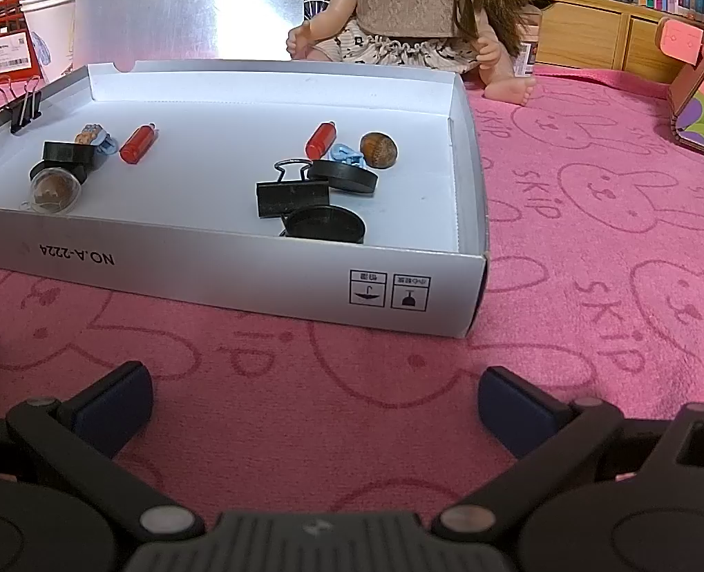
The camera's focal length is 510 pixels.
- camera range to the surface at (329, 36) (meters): 0.420
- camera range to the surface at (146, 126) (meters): 0.296
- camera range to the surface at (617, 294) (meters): 0.206
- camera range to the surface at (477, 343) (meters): 0.183
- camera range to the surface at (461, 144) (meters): 0.275
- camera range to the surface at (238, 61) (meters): 0.352
